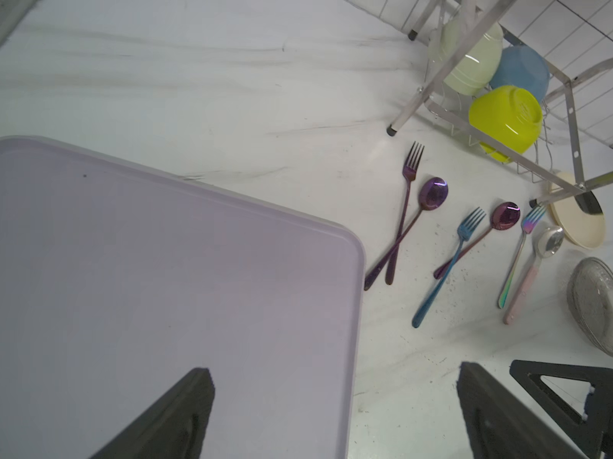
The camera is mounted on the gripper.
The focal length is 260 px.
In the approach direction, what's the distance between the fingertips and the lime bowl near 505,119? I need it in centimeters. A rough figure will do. 33 cm in the pointing direction.
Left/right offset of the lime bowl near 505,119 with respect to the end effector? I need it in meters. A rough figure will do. Looks like 0.27 m to the right.
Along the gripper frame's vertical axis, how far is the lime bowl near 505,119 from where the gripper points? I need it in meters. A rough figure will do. The gripper should go 0.05 m up.
